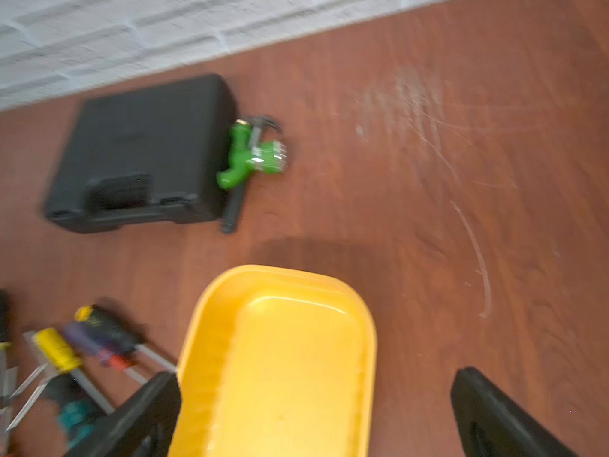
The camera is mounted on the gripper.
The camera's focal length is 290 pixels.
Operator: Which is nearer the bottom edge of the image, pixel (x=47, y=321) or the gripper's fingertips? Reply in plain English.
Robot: The gripper's fingertips are closer to the bottom edge than pixel (x=47, y=321).
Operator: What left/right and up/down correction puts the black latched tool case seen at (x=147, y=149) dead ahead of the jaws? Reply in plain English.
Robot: For the TCP to aim directly at the black latched tool case, the required in-plane correction is 215 mm to the left and 5 mm up.
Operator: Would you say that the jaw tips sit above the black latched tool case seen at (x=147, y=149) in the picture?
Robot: No.
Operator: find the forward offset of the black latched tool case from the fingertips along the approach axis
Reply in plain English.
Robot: Measured along the approach axis, the fingertips are short of the black latched tool case by 294 mm.
